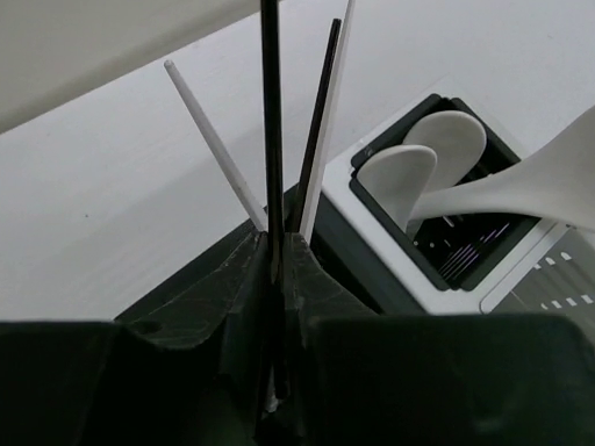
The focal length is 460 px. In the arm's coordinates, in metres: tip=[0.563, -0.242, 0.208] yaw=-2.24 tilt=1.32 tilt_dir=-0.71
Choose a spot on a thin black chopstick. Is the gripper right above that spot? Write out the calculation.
Thin black chopstick: at (293, 223)
Where the gripper would land: (244, 325)
Offset right in the picture ≈ 0.012 m
Offset up in the picture ≈ 0.021 m
Picture right, in the arm's axes = (cos(yaw), sin(yaw)) = (cos(-2.24), sin(-2.24)) = (-0.620, -0.784)
Picture up, in the arm's axes = (-sin(yaw), cos(yaw)) = (0.784, -0.620)
Move = offset right × picture right + offset up × picture up = 0.012 × (-0.620, -0.784) + 0.021 × (0.784, -0.620) = (0.009, -0.022) m
Target = tip + move = (0.563, -0.242) + (0.009, -0.022) = (0.572, -0.264) m
Distance to move = √(0.009² + (-0.022)²) = 0.024 m
Lined up (within 0.02 m)? 0.024 ≥ 0.02, so no
